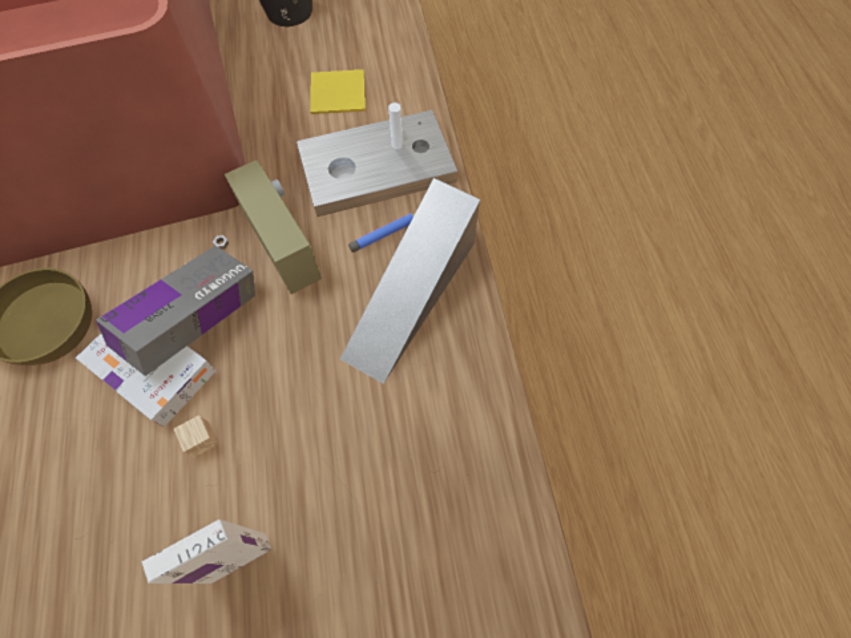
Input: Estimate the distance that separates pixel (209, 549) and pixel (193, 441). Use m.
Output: 0.140
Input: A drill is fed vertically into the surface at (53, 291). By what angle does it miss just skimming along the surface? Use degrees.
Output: 90
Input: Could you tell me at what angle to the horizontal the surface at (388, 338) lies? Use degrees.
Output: 23
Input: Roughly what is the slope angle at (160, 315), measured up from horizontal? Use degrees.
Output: 18
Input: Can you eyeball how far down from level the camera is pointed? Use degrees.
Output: 65
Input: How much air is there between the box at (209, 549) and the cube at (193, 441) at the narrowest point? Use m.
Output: 0.090
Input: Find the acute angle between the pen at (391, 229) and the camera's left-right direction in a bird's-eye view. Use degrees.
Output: 30
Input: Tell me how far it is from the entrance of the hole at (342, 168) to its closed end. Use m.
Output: 0.013
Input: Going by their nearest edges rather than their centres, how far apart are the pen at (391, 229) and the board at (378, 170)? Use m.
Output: 0.030
